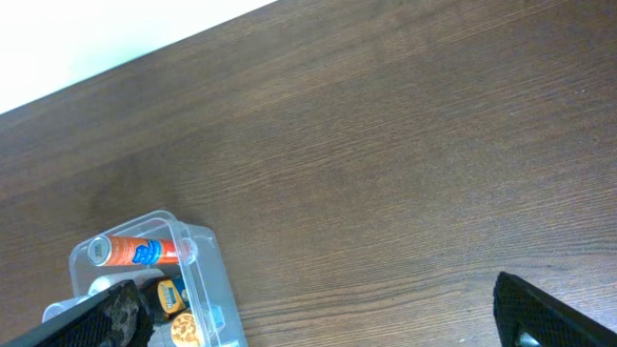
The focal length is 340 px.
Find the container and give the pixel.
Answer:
[206, 286]

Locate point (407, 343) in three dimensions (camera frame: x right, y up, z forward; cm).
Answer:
(10.4, -17.9, 35.8)

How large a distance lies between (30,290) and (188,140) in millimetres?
319

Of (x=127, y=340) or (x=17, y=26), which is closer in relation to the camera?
(x=127, y=340)

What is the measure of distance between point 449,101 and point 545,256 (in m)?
0.19

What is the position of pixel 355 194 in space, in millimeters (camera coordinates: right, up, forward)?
(54, -24, 399)

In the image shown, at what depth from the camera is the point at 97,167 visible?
49.0 cm

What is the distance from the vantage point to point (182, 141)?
0.47 meters

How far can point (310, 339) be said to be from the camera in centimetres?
38.1

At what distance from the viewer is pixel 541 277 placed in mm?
342

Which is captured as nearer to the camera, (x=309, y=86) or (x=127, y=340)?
(x=127, y=340)

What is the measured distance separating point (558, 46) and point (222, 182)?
1.380 ft

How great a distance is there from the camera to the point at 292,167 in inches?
16.64

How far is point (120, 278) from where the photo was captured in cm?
35.8

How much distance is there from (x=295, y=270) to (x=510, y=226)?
237mm

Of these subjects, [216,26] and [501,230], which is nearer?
[501,230]

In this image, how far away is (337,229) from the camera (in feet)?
1.30

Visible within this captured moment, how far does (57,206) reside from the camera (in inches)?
19.46
